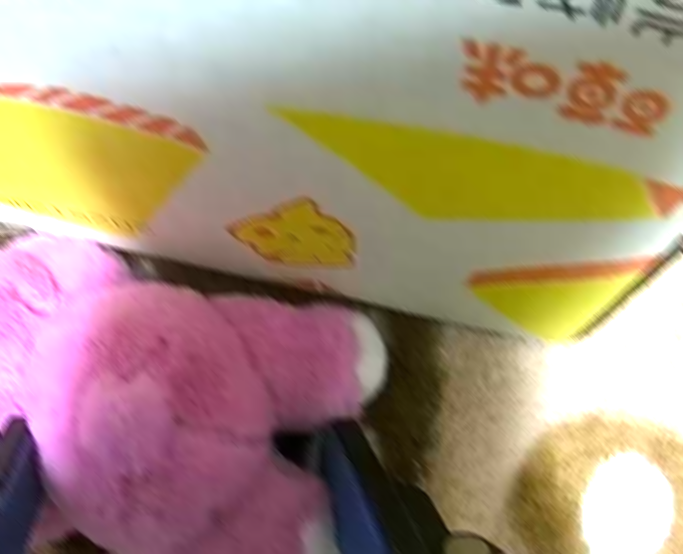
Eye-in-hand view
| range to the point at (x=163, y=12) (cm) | 5.9 |
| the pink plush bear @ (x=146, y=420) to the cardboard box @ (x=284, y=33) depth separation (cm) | 3.2 |
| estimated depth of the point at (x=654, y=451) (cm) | 13.5 |
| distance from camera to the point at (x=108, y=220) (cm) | 12.0 |
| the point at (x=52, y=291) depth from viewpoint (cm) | 11.1 |
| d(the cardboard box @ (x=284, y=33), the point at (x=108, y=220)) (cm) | 7.4 |
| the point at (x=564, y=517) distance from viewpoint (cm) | 12.9 |
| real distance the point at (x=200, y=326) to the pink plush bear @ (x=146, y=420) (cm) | 1.9 |
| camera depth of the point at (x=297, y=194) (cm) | 9.4 |
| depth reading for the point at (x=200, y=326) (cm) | 10.3 |
